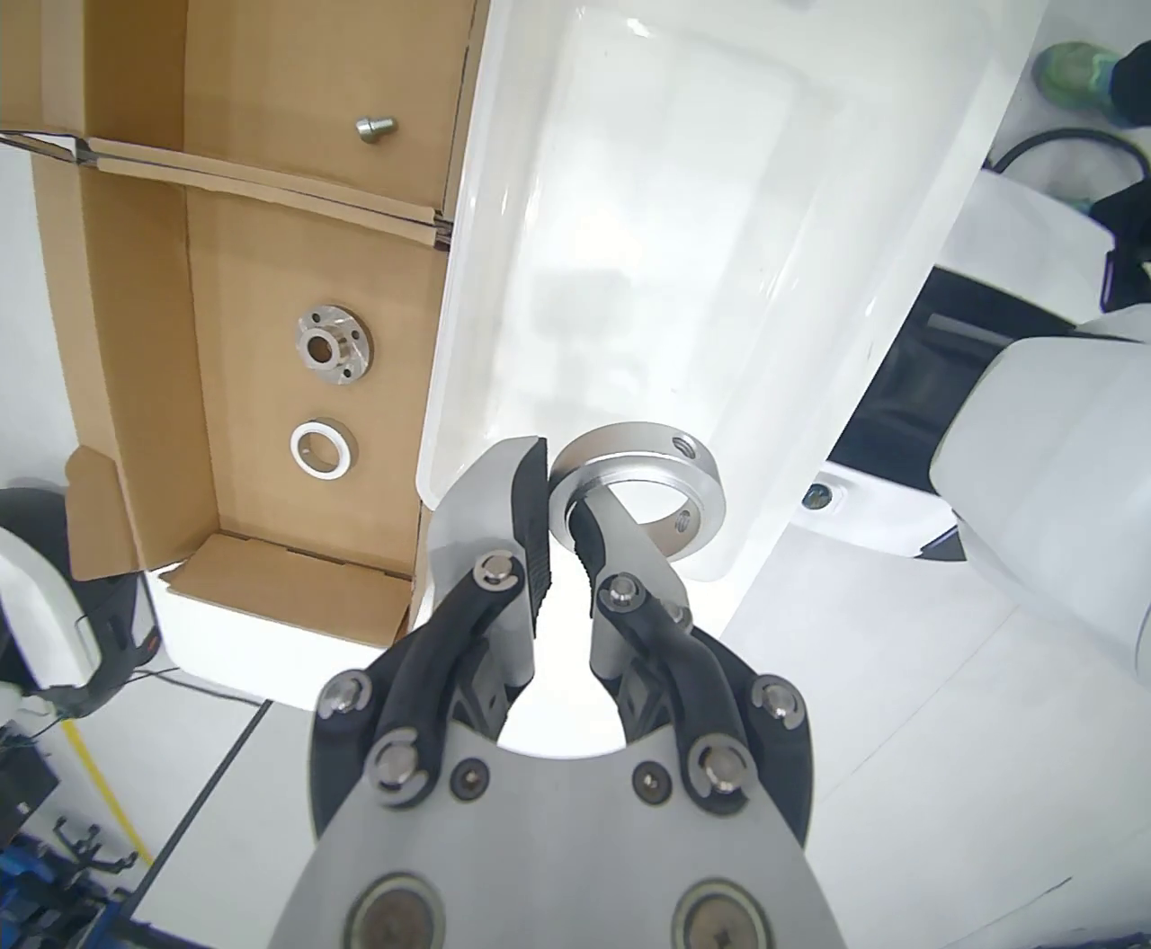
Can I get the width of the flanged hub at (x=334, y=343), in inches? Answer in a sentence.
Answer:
The physical width of the flanged hub at (x=334, y=343) comes out to 2.3 inches.
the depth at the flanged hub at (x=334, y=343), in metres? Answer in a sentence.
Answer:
From where the picture was taken, the flanged hub at (x=334, y=343) is about 0.294 metres away.
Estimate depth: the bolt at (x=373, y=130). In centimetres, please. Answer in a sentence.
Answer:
The range from the camera to the bolt at (x=373, y=130) is 24.6 centimetres.
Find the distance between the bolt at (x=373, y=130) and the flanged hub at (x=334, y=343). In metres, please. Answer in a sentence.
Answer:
The Euclidean distance from the bolt at (x=373, y=130) to the flanged hub at (x=334, y=343) measures 0.132 metres.
